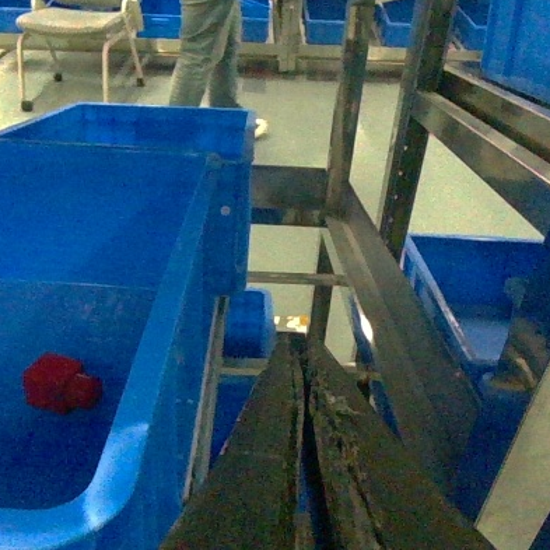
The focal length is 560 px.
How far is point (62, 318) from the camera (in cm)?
56.9
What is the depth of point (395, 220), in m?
1.01
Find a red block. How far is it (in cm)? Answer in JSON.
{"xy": [58, 385], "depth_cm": 43.9}
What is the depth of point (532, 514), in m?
0.32
